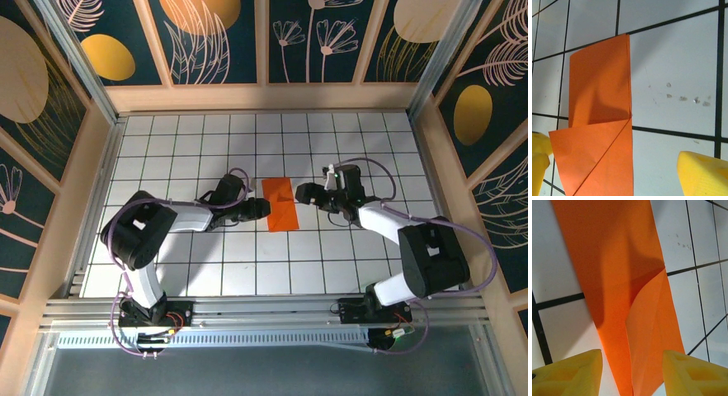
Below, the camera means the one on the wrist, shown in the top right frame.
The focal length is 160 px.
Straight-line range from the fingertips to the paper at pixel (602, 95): 0.108 meters.
